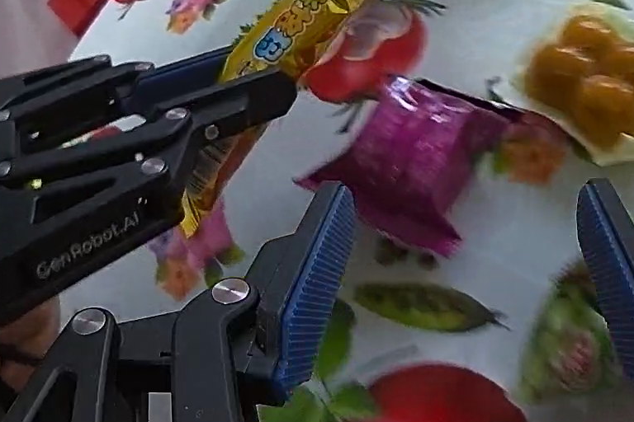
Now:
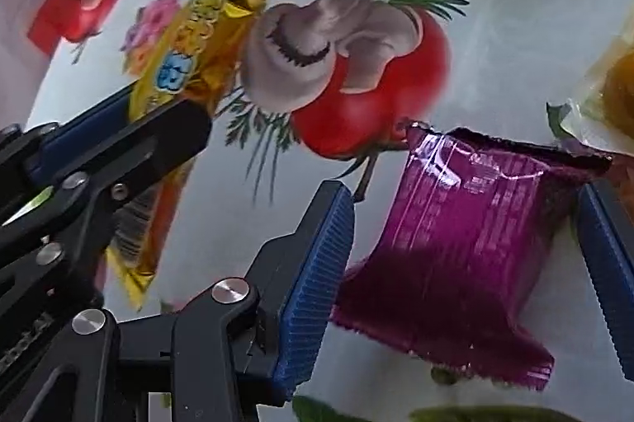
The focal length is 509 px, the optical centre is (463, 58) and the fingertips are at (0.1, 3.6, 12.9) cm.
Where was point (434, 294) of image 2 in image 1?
[386, 175]
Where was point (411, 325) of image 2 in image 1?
[367, 198]
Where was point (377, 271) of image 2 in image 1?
[346, 163]
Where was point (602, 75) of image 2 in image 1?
[527, 61]
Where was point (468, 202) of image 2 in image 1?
[419, 116]
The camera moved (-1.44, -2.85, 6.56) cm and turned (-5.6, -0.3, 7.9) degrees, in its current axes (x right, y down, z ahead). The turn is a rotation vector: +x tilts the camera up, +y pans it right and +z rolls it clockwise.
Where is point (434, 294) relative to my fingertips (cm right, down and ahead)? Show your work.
In image 1: (386, 175)
Lens distortion: too large to triangulate
Estimated depth ≈ 11.0 cm
Right of the camera ≈ -0.7 cm
Down from the camera ≈ 5.5 cm
Offset = (right, down, depth) − fingertips = (-0.7, 5.5, 11.0) − (0.1, 3.6, 12.9) = (-0.8, 1.9, -1.9) cm
Between the fingers? maybe
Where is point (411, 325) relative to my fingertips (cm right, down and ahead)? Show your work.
In image 1: (367, 198)
Lens distortion: too large to triangulate
Estimated depth ≈ 11.1 cm
Right of the camera ≈ -1.3 cm
Down from the camera ≈ 6.5 cm
Offset = (right, down, depth) − fingertips = (-1.3, 6.5, 11.1) − (0.1, 3.6, 12.9) = (-1.4, 2.9, -1.8) cm
Between the fingers? no
